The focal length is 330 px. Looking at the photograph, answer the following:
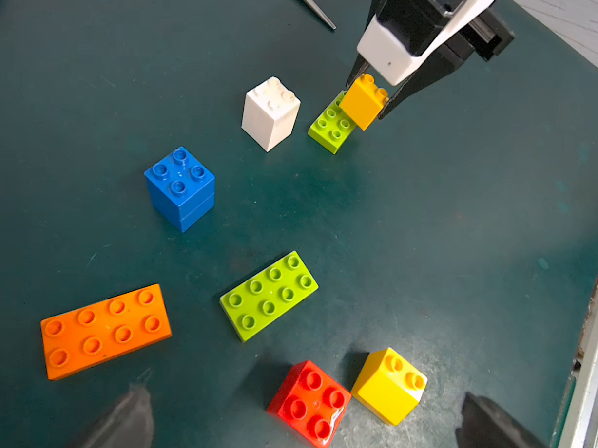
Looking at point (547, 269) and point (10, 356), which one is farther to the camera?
point (547, 269)

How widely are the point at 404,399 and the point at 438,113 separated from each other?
0.286 meters

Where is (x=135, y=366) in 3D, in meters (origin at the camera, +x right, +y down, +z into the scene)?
(-0.096, 0.079, 0.195)

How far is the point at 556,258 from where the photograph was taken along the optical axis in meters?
0.313

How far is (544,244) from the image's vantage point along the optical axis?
1.042ft

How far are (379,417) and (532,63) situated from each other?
49.5cm

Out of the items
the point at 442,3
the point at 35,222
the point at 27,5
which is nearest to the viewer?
the point at 442,3

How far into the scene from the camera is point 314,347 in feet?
0.730

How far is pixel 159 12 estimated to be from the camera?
320mm

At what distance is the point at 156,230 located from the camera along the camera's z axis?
0.232 meters

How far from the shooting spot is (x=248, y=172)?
269 mm

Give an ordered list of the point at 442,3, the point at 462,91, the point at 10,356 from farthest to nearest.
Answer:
the point at 462,91 > the point at 10,356 > the point at 442,3

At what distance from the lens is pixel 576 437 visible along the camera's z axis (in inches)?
9.50

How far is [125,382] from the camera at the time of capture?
7.50 inches

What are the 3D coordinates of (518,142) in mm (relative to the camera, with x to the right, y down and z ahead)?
(254, -88, 374)

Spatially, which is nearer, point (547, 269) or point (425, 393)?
point (425, 393)

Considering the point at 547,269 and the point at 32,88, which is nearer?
the point at 32,88

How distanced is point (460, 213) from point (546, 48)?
36.6 centimetres

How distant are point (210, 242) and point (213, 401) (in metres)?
0.097

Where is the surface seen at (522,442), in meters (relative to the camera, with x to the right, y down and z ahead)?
(0.051, 0.046, 0.071)

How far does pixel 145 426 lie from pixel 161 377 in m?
0.115

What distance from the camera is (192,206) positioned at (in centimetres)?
22.1

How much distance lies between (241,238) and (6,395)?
151mm
